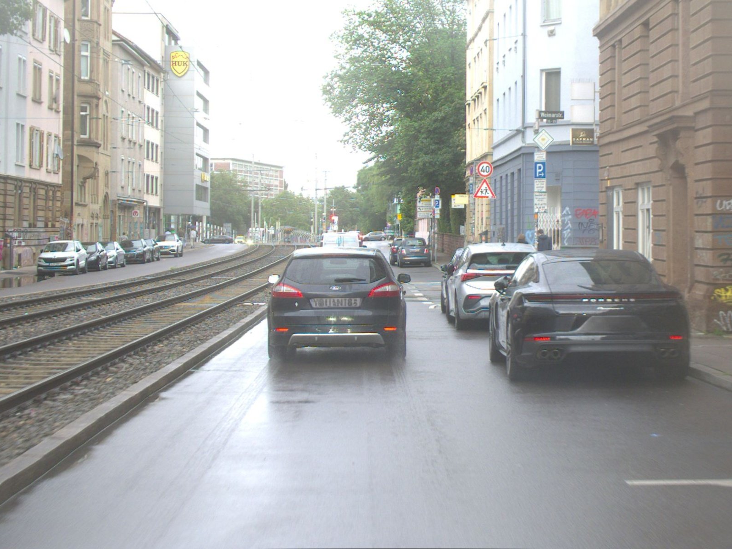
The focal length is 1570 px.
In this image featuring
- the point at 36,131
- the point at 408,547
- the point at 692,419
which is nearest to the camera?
the point at 408,547

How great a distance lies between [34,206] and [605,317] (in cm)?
6430

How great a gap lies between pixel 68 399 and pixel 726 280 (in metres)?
13.9

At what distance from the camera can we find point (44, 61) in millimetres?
78909

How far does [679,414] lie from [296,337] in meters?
6.62

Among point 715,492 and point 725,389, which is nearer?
point 715,492

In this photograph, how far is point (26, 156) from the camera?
2961 inches

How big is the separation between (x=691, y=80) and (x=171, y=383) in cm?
1601

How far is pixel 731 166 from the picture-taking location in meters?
25.7

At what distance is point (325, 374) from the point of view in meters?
19.1

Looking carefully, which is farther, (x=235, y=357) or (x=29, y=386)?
(x=235, y=357)

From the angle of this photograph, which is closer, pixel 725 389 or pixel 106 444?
pixel 106 444

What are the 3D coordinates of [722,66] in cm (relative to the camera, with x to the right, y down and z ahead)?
(591, -343, 2592)

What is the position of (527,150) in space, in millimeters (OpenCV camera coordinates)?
(6010, -4590, 58172)

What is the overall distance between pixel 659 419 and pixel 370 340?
633cm

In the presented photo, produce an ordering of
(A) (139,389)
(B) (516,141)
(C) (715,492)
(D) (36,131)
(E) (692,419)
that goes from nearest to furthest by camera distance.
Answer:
(C) (715,492)
(E) (692,419)
(A) (139,389)
(B) (516,141)
(D) (36,131)

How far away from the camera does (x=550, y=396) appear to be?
52.7 feet

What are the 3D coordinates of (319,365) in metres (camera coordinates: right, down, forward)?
(-0.57, 1.10, 19.05)

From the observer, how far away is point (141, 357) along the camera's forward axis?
20.2 metres

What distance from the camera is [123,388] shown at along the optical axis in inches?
619

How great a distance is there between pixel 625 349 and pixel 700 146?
39.0ft

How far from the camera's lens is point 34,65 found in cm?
7704

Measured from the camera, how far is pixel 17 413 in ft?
44.0
